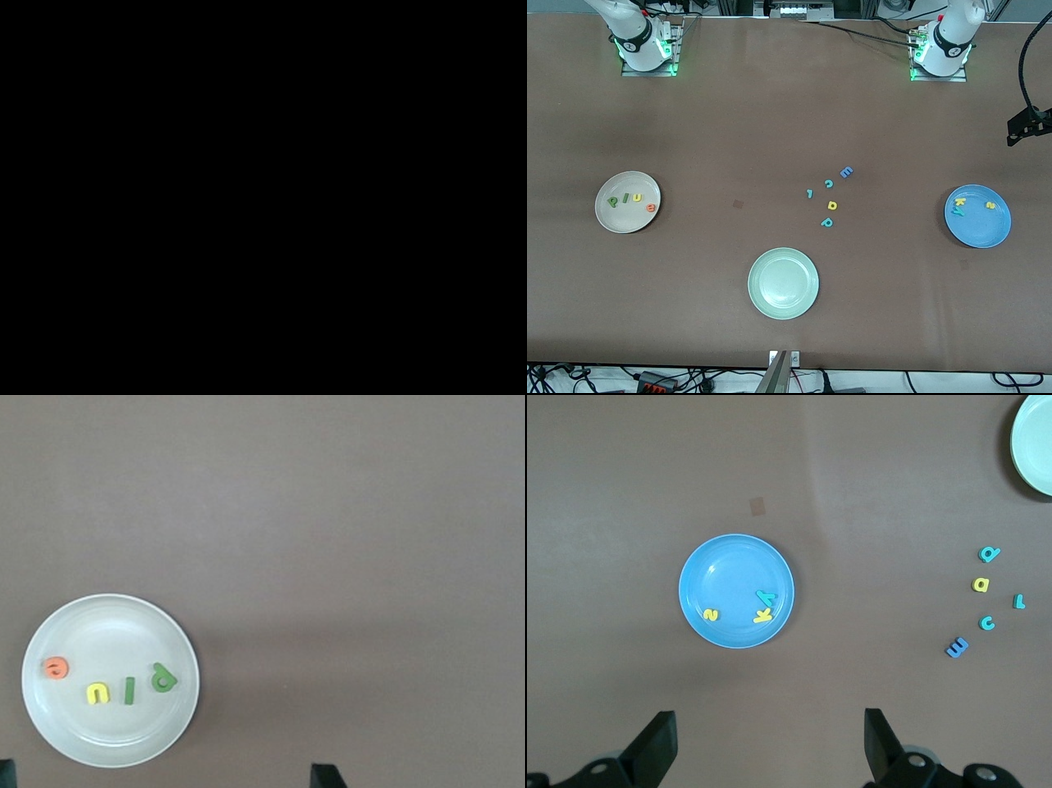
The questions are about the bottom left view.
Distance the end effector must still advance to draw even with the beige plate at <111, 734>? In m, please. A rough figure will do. 0.40 m
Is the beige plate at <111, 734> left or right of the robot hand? Left
